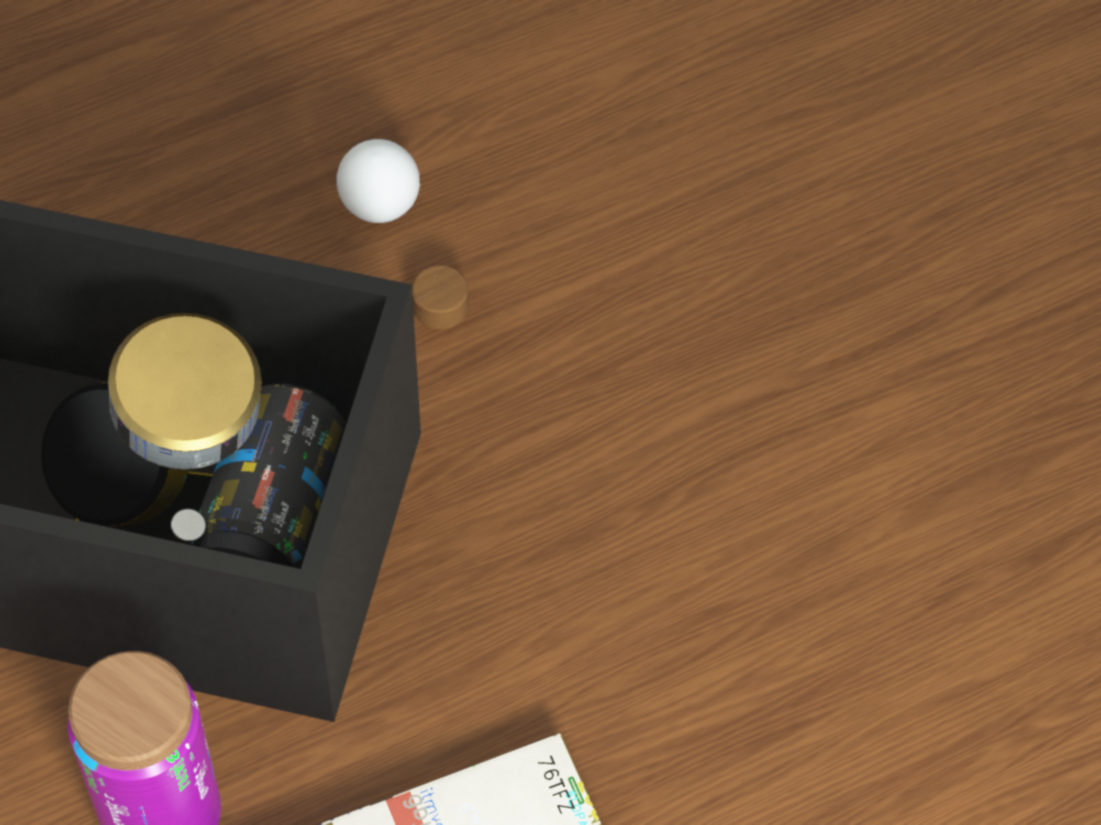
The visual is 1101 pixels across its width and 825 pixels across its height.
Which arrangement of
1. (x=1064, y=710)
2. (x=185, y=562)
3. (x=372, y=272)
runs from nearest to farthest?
(x=185, y=562) < (x=1064, y=710) < (x=372, y=272)

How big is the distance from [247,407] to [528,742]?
257 mm

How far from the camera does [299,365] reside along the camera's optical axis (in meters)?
1.65

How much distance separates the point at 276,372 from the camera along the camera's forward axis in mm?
1661

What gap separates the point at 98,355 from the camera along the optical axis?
1.69 meters

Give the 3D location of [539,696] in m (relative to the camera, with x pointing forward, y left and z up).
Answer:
(1.618, 0.006, -0.167)

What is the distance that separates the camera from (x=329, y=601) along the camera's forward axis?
1510mm

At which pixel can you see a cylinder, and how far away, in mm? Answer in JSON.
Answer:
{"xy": [440, 297], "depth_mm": 1731}

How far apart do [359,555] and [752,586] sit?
0.806 ft

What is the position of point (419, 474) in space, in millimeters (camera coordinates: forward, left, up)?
(1692, 80, -38)

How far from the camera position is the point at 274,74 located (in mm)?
1845

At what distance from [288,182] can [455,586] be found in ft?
1.03

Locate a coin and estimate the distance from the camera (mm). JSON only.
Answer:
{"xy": [188, 525], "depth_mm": 1538}

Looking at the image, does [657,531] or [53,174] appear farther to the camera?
[53,174]

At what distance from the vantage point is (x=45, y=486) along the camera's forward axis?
1.68 metres

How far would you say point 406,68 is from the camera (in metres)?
1.85

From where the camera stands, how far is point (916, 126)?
1828mm

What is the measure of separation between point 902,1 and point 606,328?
33.4 cm

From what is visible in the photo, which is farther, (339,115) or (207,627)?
(339,115)
